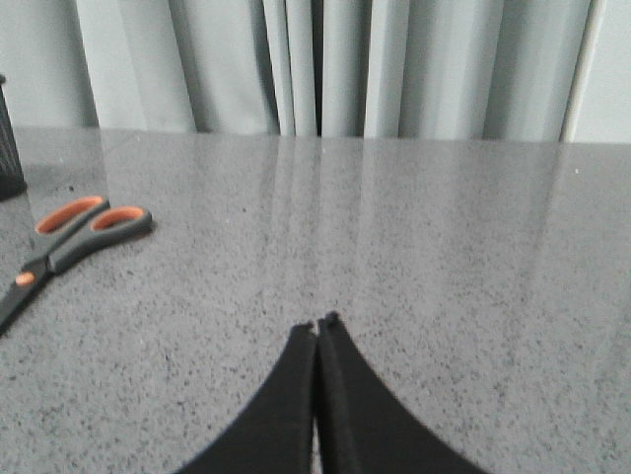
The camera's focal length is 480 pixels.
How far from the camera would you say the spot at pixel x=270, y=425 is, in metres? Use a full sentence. From where the picture was taken, the spot at pixel x=270, y=425 is about 0.072 metres away.
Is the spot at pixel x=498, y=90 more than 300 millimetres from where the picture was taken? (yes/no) Yes
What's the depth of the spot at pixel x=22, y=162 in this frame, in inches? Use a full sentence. The spot at pixel x=22, y=162 lies at roughly 20.5 inches from the camera.
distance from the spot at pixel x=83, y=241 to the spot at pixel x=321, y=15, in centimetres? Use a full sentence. The distance from the spot at pixel x=83, y=241 to the spot at pixel x=321, y=15 is 43.3 centimetres.
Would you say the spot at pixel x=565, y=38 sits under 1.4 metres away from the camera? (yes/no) Yes
